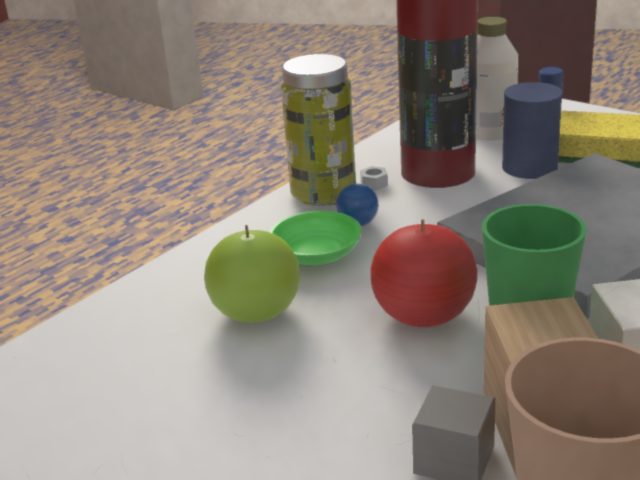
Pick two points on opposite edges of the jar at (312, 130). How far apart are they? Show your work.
Real size: about 6.3 cm
Edges: (285, 133), (352, 127)
Size in the image = sqrt((352 - 285)^2 + (133 - 127)^2) = 67 px
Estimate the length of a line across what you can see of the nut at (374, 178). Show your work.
Real size: about 2.7 cm
Edges: (360, 178), (387, 178)
Size in the image = 387 - 360 = 27 px
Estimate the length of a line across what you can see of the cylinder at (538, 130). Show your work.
Real size: about 5.4 cm
Edges: (503, 129), (559, 131)
Size in the image = sqrt((559 - 503)^2 + (131 - 129)^2) = 56 px
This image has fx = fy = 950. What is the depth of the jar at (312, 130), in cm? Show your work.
Depth = focal length * real size / size in the image = 950 * 6.3 / 67 = 89.3 cm
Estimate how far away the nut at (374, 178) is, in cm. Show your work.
Depth = focal length * real size / size in the image = 950 * 2.7 / 27 = 95.0 cm
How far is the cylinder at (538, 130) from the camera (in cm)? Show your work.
Depth = focal length * real size / size in the image = 950 * 5.4 / 56 = 91.6 cm
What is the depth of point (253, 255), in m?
0.72
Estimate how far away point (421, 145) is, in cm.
92.8
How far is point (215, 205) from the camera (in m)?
2.83
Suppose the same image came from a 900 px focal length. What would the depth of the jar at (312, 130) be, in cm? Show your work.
Depth = focal length * real size / size in the image = 900 * 6.3 / 67 = 84.6 cm
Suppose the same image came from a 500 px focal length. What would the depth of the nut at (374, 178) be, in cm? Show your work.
Depth = focal length * real size / size in the image = 500 * 2.7 / 27 = 50.0 cm
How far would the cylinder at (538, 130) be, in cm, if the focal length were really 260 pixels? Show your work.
Depth = focal length * real size / size in the image = 260 * 5.4 / 56 = 25.1 cm
